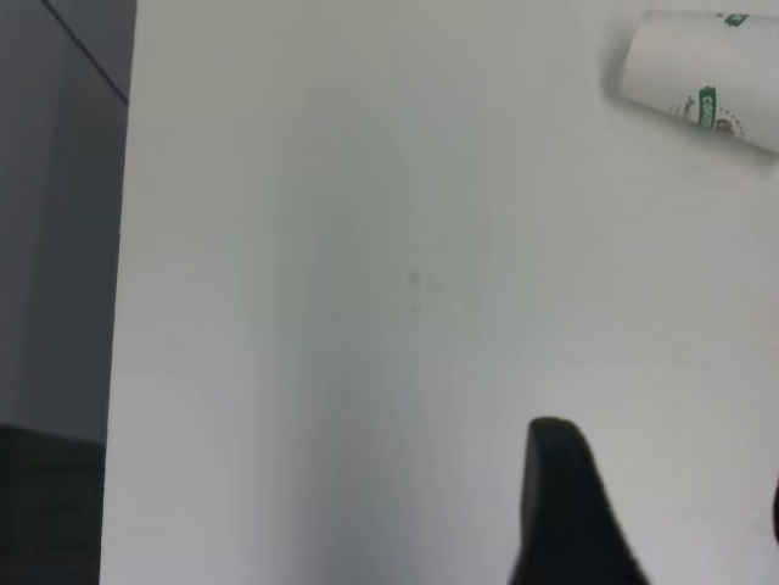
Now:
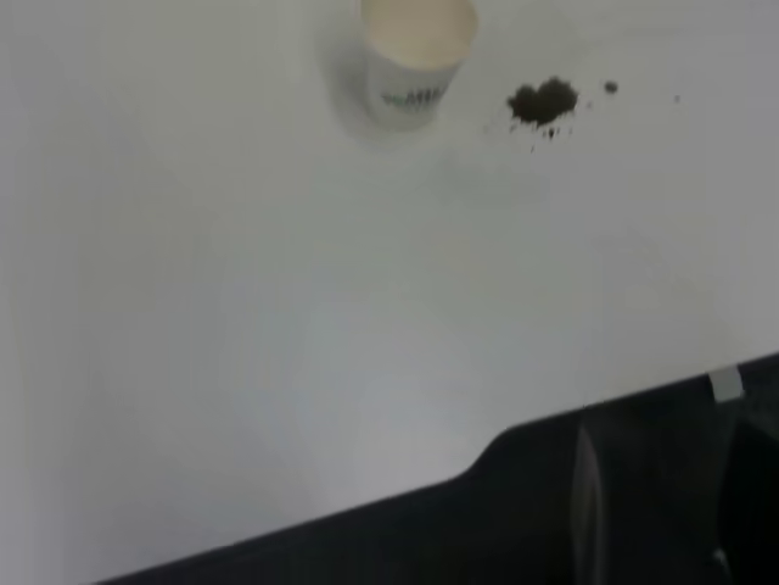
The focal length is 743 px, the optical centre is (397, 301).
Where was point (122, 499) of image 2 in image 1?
[345, 535]
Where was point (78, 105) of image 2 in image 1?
[370, 99]
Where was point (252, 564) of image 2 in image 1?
out of view
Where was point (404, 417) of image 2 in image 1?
[679, 525]
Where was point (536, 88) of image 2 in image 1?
out of view
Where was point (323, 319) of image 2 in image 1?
[596, 383]
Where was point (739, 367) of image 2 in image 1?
out of view
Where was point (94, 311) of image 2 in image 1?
[350, 323]
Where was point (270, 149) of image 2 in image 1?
[567, 172]
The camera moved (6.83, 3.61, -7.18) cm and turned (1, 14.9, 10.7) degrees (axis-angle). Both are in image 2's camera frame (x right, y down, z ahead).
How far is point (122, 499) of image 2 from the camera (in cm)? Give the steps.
Match in image 1: (345, 535)
Lens distortion: small
Without the rotation = (345, 535) rotated by (-1, -14.9, -10.7) degrees = (192, 585)
Parallax in y = 585 - 499 = 86 px
Pixels from centre = 585 - 301 = 284 px
Depth = (focal length * move down - pixels from centre * move ahead) / parallax = (743 * 3.61 - 284 * (-7.18)) / 86 = (2682.23 - (-2039.12)) / 86 = 4721.35 / 86 = 54.9 cm
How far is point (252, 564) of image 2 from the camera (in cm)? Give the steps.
Match in image 1: out of view, so can't triangulate
Depth by eye ≈ 53.5 cm
